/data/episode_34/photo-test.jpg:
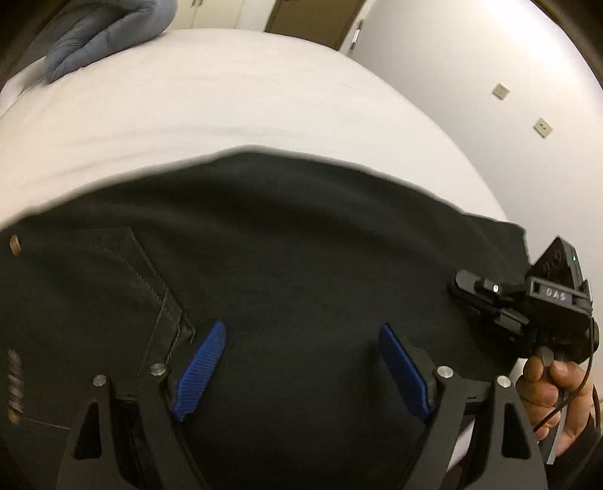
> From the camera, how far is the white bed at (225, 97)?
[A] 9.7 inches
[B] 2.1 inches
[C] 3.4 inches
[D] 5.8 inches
[A] 9.7 inches
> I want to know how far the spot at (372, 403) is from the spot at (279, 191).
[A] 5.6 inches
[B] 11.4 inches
[A] 5.6 inches
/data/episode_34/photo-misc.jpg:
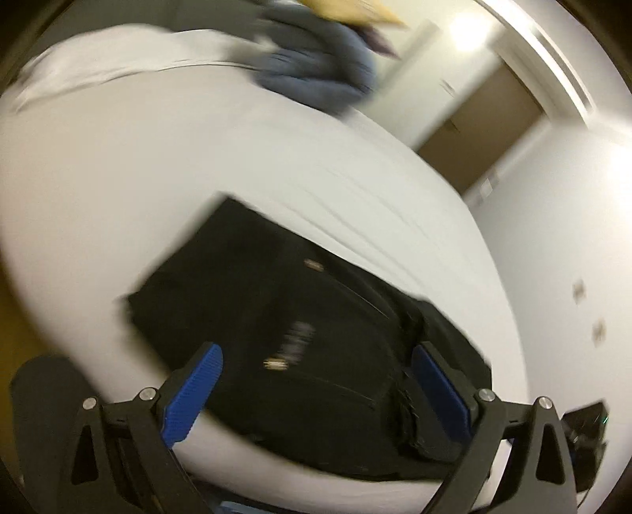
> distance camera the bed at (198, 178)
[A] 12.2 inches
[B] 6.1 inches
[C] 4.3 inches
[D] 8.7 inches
[A] 12.2 inches
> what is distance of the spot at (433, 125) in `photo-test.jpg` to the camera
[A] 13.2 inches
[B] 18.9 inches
[B] 18.9 inches
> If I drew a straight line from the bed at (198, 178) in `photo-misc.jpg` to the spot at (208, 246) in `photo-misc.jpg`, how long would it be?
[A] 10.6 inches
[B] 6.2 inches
[B] 6.2 inches
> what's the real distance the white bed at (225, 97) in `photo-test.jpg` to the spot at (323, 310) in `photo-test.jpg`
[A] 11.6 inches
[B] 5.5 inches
[A] 11.6 inches
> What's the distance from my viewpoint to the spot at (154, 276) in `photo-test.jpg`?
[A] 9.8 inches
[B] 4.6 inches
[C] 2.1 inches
[B] 4.6 inches
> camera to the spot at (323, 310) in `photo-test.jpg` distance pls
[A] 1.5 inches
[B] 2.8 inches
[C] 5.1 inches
[C] 5.1 inches
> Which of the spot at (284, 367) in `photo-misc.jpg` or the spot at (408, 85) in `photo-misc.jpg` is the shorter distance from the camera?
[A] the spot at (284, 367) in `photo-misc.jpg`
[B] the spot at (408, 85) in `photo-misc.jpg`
[A] the spot at (284, 367) in `photo-misc.jpg`
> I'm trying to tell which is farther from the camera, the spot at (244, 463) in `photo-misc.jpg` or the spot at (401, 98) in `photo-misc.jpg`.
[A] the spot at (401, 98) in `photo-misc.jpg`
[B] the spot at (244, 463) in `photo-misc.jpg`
[A] the spot at (401, 98) in `photo-misc.jpg`
